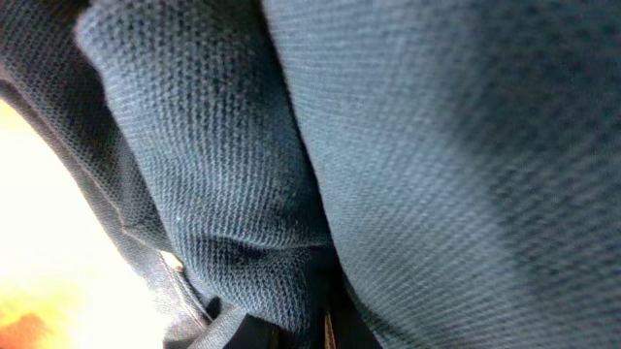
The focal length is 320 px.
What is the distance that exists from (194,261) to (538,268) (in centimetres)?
7.4

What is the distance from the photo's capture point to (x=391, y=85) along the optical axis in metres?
0.06

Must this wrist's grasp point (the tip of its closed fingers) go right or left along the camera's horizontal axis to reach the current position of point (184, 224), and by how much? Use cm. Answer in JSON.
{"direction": "left", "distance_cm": 3.0}

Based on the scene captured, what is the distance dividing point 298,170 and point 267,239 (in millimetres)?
19

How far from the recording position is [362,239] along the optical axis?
0.245 ft

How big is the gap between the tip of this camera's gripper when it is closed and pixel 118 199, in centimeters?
7.5

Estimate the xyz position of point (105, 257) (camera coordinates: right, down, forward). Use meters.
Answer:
(-0.116, 0.048, 0.179)

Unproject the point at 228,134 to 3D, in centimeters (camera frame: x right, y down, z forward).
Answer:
(-1.7, -0.9, 7.0)

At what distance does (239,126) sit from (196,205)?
0.072 ft

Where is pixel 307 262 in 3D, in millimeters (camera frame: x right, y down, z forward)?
(0, 23, 80)

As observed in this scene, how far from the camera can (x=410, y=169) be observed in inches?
2.39

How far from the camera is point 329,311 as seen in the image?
0.07 meters

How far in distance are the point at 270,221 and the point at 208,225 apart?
0.01 m

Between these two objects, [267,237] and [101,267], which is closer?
[267,237]

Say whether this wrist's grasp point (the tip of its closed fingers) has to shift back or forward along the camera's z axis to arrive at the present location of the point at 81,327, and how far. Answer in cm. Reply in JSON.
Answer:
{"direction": "forward", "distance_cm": 13.1}

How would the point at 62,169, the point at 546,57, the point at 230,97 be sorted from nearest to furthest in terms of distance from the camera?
the point at 546,57, the point at 230,97, the point at 62,169

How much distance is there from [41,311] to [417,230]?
295 millimetres

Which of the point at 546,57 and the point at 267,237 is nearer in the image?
the point at 546,57

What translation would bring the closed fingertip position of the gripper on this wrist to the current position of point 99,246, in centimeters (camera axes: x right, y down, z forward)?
(-11.7, 0.6, 8.1)

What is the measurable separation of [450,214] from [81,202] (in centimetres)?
17.9

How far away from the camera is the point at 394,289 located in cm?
7.3

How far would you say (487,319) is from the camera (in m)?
0.07

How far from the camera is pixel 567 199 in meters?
0.05

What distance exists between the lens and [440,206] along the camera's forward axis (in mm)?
61

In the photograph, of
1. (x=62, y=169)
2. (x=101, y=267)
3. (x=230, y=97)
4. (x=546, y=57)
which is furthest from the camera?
(x=101, y=267)

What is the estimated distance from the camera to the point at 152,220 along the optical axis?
0.374ft

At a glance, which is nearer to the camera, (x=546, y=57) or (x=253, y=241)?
(x=546, y=57)
